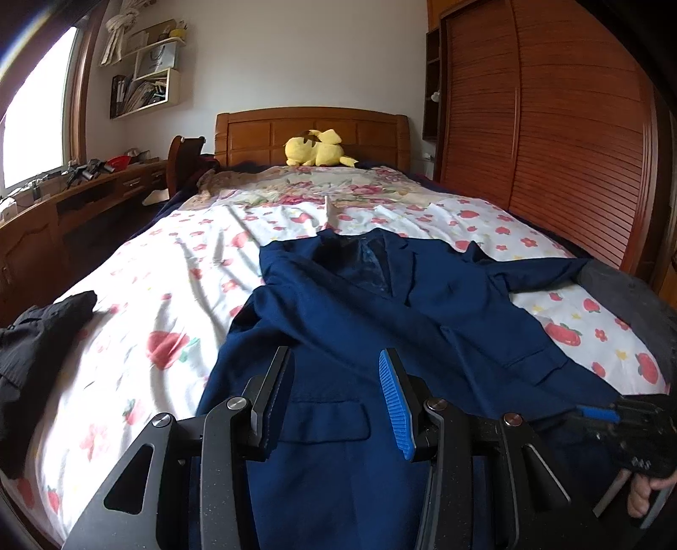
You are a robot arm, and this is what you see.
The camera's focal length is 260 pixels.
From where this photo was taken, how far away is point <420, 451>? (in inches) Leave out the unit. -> 2.5
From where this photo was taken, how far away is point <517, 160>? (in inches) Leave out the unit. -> 30.7
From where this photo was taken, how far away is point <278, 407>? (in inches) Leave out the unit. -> 3.2
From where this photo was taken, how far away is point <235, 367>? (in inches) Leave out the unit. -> 7.6
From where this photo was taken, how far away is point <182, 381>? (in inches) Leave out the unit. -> 7.3
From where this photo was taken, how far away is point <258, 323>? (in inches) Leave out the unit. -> 9.8
